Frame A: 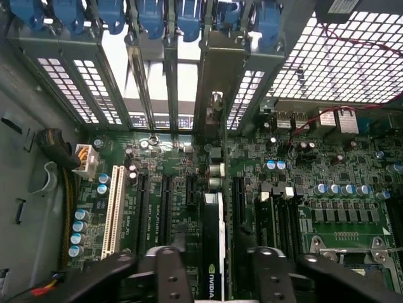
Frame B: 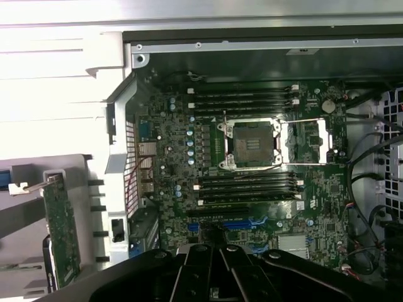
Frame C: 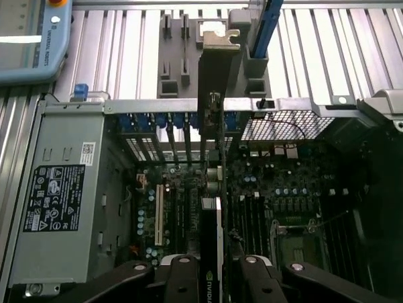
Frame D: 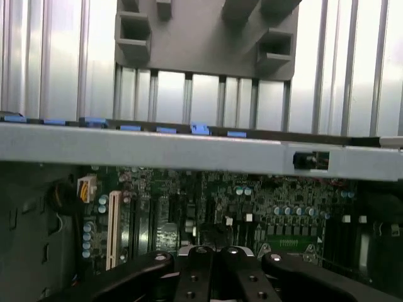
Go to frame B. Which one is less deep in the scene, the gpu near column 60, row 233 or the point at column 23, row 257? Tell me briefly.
The gpu near column 60, row 233.
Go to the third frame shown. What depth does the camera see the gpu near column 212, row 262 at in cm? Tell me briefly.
Around 11.5 centimeters.
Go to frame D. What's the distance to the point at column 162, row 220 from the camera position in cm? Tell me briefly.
Looks like 27.2 centimeters.
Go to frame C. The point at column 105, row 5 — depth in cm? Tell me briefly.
Looks like 56.7 centimeters.
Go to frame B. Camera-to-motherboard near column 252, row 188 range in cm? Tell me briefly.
The motherboard near column 252, row 188 sits about 36.3 centimeters away.
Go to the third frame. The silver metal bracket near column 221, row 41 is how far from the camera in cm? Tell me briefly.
Looks like 13.9 centimeters.
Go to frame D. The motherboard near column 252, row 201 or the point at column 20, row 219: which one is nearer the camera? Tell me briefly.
That would be the point at column 20, row 219.
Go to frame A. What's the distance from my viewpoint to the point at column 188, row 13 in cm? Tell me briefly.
Around 12.8 centimeters.
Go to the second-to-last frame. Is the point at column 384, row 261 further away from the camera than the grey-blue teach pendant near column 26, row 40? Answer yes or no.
No.
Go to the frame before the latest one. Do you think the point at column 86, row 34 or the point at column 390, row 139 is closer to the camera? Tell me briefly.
The point at column 390, row 139 sits closer.
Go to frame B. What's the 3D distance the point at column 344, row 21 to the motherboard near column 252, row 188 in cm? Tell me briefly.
I'd say 23.0 centimeters.
